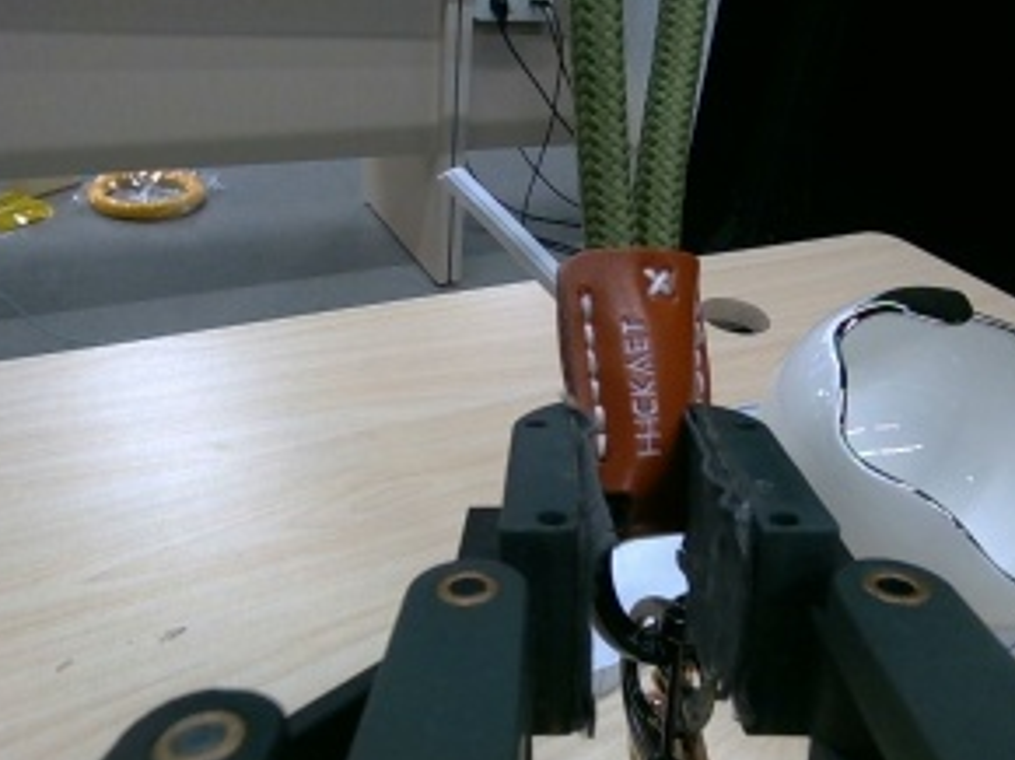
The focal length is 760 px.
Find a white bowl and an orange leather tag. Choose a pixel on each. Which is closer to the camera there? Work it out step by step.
White bowl: at (967, 467), depth ~ 33.6 cm
Orange leather tag: at (631, 348), depth ~ 10.8 cm
Compare the depths: 10.8 < 33.6
Answer: orange leather tag
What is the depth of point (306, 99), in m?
1.461
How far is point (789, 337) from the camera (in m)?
0.498
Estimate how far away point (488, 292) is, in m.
0.498
